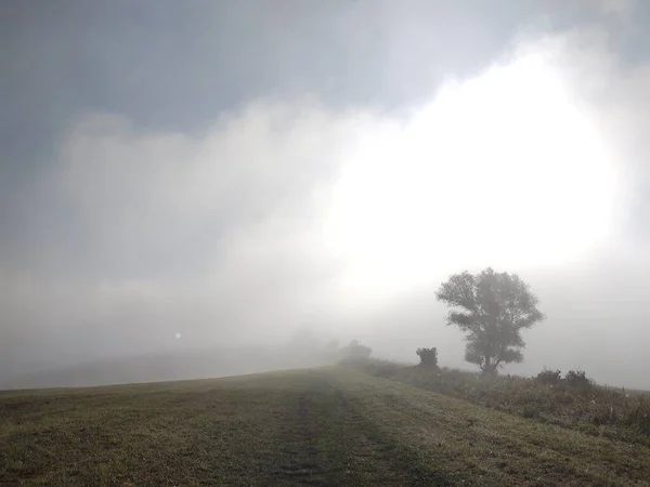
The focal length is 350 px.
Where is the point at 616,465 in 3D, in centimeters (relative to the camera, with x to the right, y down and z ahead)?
(1334, 1017, 1590)

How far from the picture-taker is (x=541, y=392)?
1260 inches

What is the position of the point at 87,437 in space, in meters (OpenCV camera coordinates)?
(-15.80, 12.92, 23.12)

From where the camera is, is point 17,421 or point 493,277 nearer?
point 17,421

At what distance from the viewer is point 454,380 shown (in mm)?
47156

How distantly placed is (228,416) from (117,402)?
12955mm

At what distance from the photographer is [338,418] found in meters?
29.7

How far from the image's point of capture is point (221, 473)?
721 inches

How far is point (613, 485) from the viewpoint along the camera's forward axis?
45.6 ft

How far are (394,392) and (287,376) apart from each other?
1188 inches

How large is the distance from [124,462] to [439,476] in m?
16.7

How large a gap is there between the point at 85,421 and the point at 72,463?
910 centimetres

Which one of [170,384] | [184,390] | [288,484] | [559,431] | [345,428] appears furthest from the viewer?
[170,384]

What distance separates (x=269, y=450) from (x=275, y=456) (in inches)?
45.6

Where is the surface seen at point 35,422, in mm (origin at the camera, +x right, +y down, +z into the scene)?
(-22157, 13708, 26609)

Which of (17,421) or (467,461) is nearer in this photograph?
(467,461)

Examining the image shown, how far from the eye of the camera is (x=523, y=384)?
124 feet

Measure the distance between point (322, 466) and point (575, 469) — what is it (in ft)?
39.6

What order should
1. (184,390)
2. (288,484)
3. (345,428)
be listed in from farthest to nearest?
(184,390) > (345,428) > (288,484)

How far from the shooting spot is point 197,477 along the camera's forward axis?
57.8 feet

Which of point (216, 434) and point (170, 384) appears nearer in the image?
point (216, 434)

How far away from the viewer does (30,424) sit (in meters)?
25.9

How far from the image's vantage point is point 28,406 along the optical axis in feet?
106
